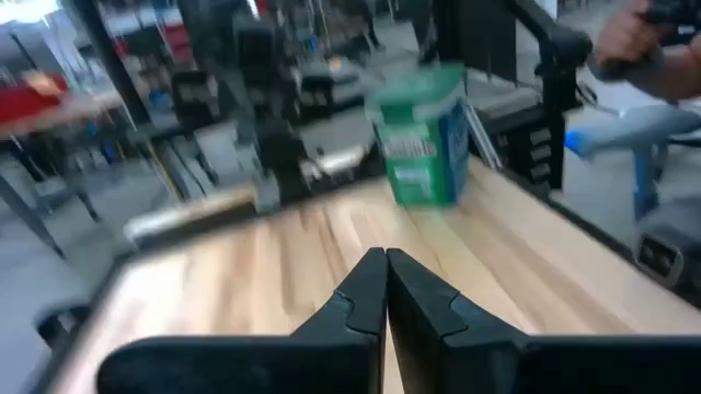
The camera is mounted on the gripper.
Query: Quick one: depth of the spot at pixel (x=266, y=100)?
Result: 45.9cm
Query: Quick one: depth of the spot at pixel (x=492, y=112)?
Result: 77.1cm
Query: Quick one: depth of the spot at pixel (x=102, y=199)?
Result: 352.6cm
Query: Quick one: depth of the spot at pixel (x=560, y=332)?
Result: 35.2cm
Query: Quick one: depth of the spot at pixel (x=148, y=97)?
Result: 105.7cm
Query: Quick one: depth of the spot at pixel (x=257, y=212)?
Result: 70.8cm
